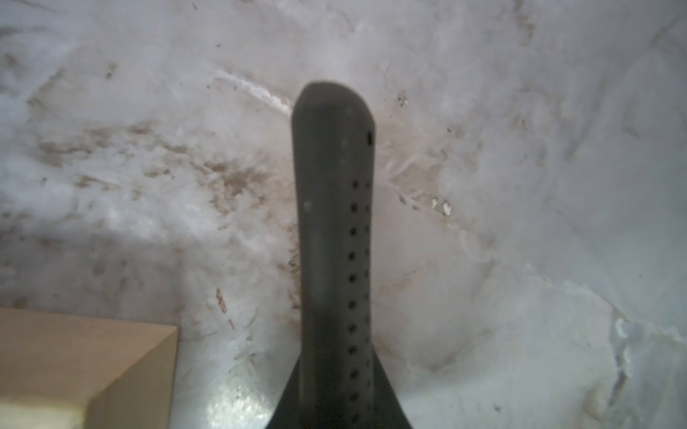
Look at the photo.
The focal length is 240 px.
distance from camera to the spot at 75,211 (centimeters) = 8.9
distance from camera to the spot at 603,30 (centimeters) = 11.0
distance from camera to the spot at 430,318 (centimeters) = 10.3
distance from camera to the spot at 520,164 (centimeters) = 10.6
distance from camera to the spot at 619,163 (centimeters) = 11.1
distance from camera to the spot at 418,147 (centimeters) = 10.2
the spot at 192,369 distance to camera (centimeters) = 9.4
